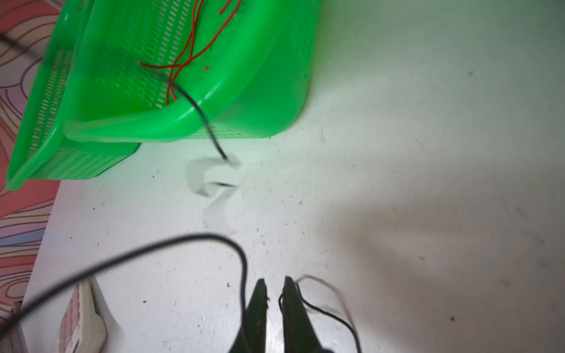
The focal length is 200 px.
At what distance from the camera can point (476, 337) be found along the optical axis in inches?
3.62

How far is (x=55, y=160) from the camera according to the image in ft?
0.82

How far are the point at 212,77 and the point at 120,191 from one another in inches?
13.02

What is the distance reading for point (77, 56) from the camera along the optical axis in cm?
22.0

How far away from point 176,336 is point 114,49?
0.981 ft

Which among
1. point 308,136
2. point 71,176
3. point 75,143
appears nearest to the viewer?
point 308,136

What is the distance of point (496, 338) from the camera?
8.9 cm

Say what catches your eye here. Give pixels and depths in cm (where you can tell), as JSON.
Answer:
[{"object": "black cable", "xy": [211, 131]}, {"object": "table", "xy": [428, 153], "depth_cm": 11.5}]

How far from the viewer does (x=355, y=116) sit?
143 millimetres

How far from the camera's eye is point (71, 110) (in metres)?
0.20

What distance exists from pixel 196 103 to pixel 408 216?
125 mm

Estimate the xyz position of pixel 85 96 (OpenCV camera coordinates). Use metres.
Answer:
(-0.197, -0.078, 0.208)

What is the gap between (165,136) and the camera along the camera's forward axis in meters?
0.10

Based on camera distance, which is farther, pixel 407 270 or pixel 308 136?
pixel 308 136

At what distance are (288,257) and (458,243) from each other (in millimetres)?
99

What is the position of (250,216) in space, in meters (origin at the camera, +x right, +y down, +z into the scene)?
(-0.020, 0.033, 0.173)

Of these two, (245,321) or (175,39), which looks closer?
(245,321)

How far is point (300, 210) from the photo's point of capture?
14.9 centimetres
